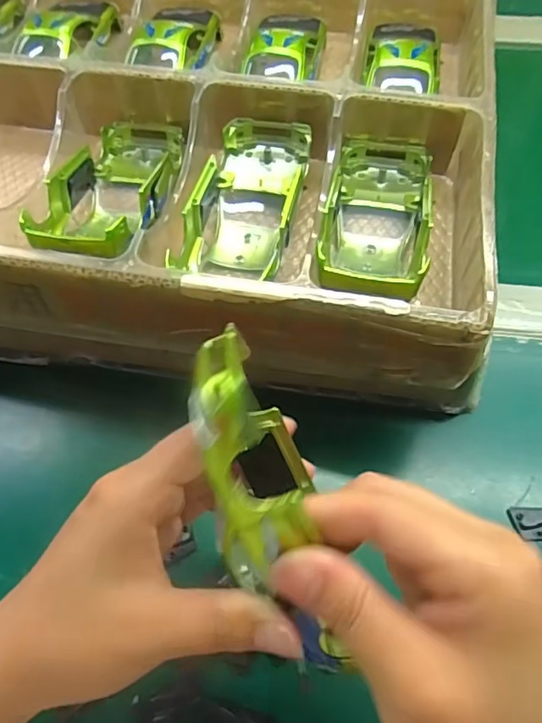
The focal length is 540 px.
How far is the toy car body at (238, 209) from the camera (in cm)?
30.6
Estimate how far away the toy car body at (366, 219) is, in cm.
30.2
